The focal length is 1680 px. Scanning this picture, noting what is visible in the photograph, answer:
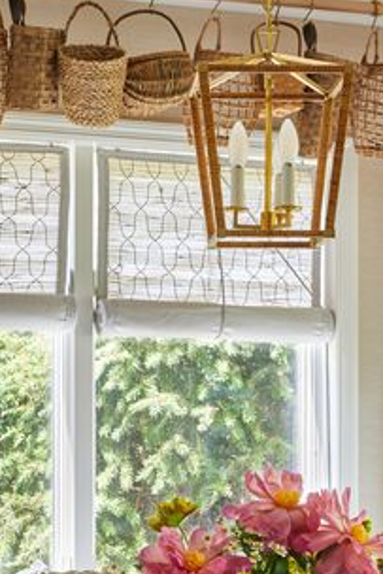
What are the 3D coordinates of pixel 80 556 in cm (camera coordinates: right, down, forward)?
(-34, 82, 507)

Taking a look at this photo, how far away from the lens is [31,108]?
15.8 ft

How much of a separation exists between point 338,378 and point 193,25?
1212mm

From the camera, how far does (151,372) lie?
5295mm

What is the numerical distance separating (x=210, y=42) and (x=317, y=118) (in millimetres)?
493

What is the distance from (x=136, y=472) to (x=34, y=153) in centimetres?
103

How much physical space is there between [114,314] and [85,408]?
0.30 metres

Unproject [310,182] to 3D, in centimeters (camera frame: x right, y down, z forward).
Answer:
(40, -35, 561)

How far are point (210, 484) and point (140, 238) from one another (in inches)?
31.8

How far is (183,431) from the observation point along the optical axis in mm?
5306

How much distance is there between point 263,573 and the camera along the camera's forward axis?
2.51 m

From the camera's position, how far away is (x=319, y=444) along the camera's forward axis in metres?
5.44

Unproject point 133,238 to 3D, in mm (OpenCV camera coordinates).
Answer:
(-183, -149, 5270)

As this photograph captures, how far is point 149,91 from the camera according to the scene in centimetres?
485

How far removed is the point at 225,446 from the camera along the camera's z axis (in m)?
5.35

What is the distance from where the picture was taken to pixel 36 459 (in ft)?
16.9

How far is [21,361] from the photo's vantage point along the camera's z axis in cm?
516

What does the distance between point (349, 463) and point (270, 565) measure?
2892mm
